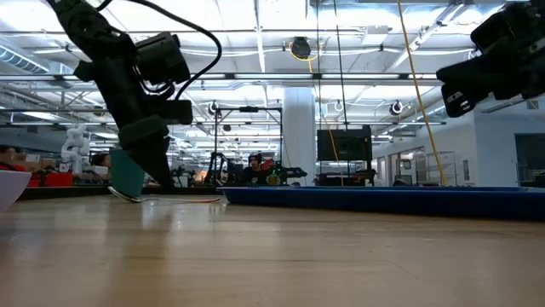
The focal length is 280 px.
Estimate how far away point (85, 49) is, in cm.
39.4
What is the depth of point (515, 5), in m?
0.342
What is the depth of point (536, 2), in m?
0.333
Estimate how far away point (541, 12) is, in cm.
29.0
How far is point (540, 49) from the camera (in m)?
0.302
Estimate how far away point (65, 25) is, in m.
0.383
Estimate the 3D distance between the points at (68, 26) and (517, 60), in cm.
57.0
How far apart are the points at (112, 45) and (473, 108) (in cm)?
53.7
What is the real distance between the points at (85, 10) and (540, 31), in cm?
62.1
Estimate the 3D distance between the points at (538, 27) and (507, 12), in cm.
3.9
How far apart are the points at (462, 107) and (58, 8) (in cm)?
61.1
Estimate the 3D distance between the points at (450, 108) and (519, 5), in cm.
14.7
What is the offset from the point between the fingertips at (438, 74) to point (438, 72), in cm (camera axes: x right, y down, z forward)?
-0.1, -0.2, -0.3
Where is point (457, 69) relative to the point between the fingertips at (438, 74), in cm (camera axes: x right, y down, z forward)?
2.0, -0.4, -0.7
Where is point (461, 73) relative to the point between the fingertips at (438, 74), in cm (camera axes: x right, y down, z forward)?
2.3, 0.2, -1.0
